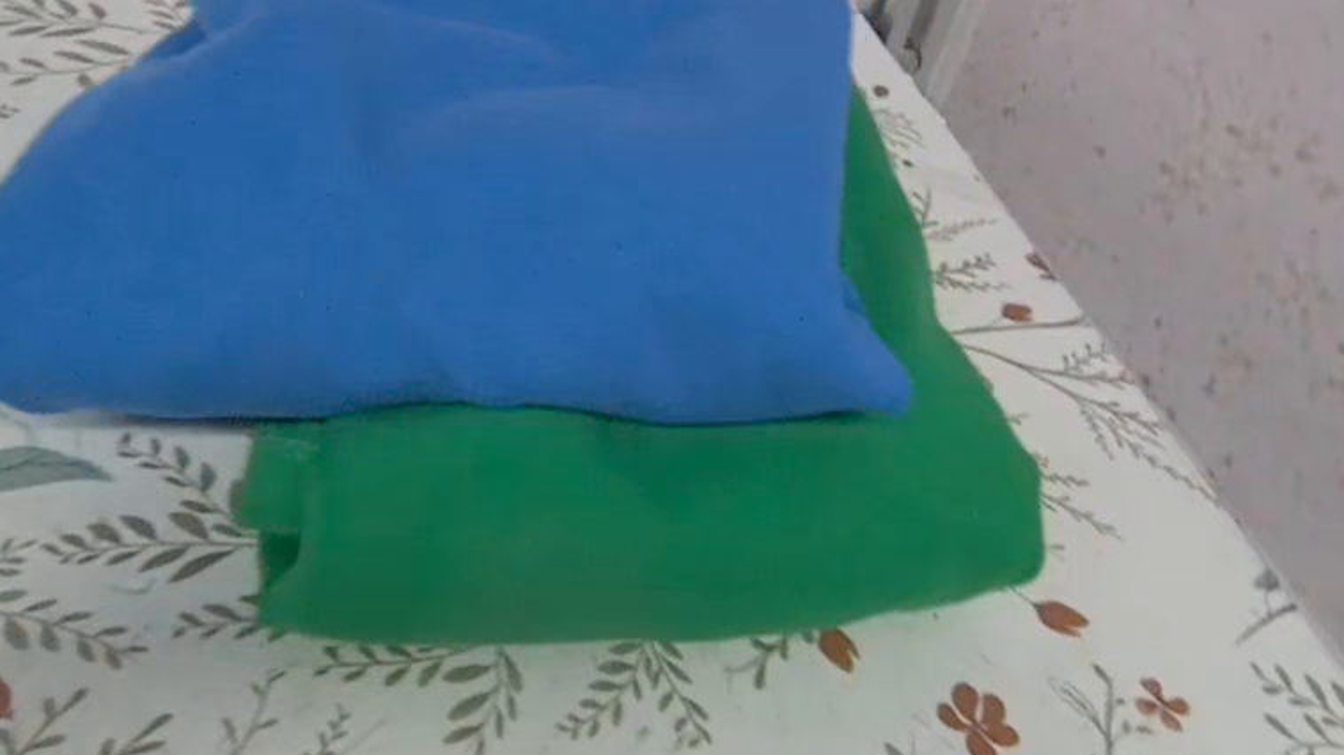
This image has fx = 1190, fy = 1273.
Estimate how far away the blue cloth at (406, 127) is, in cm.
20.6
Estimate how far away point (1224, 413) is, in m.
0.395
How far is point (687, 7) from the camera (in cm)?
25.4
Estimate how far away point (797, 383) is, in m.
0.204
